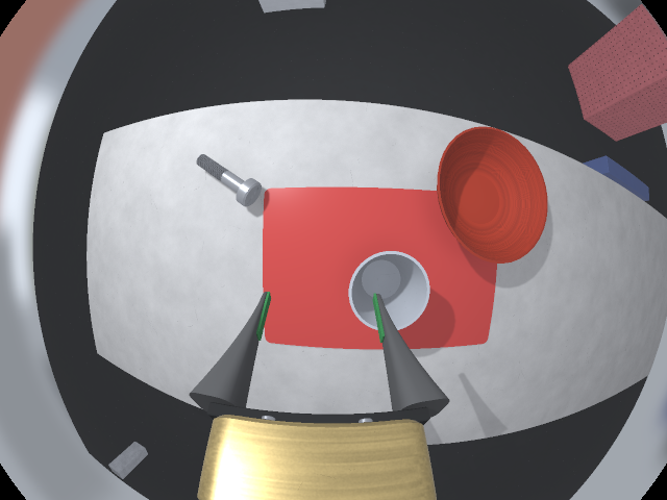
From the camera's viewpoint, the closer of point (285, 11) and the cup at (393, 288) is the cup at (393, 288).
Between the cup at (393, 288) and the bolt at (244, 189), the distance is 23.2 centimeters.
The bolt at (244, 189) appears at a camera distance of 29.4 centimeters.
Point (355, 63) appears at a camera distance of 118.8 centimeters.
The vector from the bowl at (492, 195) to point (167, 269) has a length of 52.4 centimeters.
